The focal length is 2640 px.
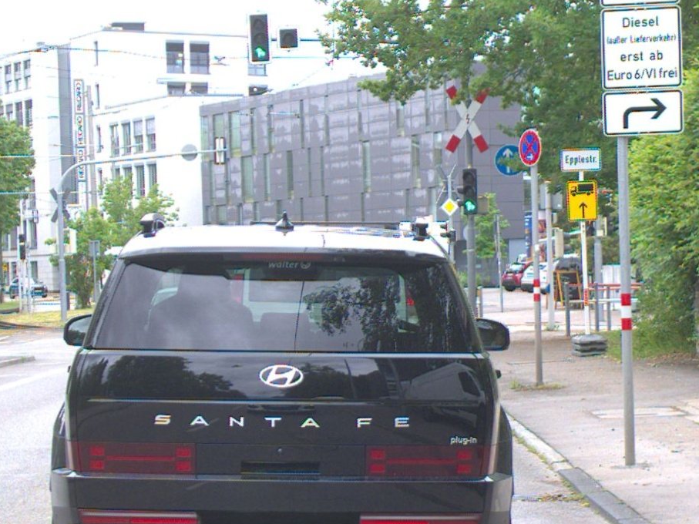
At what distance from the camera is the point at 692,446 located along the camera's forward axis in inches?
848

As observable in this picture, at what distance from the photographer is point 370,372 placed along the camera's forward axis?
9.70m

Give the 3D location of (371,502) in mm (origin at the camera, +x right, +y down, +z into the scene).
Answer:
(81, 879, 9698)

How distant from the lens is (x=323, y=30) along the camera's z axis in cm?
4946

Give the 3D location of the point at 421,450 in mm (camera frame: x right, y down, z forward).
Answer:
(263, 687, 9699)

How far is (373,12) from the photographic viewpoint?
45.1 meters

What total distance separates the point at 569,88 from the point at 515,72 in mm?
1328

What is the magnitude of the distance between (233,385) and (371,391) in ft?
1.67

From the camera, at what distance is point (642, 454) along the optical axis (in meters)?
21.0

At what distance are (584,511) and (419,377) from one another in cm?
754

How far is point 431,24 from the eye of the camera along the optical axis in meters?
46.2

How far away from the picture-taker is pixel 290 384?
9622 millimetres

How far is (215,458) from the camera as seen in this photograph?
384 inches

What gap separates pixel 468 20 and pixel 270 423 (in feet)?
111

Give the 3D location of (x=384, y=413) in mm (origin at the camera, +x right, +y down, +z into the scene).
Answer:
(126, 554, 9723)

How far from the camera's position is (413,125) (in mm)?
49679
